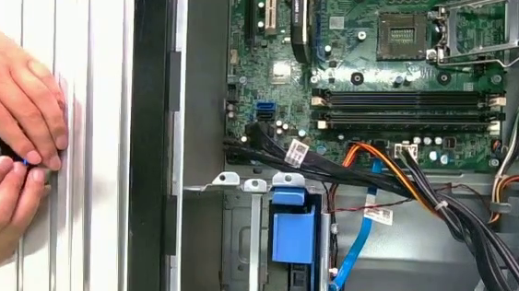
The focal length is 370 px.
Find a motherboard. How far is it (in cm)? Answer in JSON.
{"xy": [338, 61], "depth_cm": 33.3}
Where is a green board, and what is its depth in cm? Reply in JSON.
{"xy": [265, 72], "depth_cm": 34.2}
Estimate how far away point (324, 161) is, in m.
0.266
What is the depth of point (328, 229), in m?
0.206
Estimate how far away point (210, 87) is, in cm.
29.0
